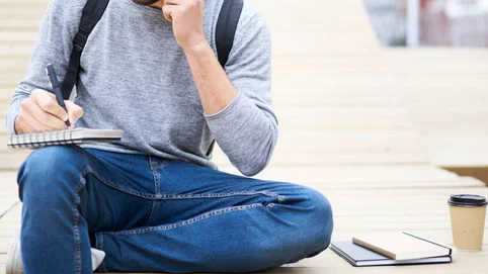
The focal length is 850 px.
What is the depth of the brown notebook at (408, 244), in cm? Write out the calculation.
Edges: (352, 239), (451, 250)
Real size ≈ 28.3 cm
Size in pixels = √((451 - 352)² + (250 - 239)²) = 100 px
Depth = focal length × real size / size in pixels = 850 × 28.3 / 100 = 240.6 cm
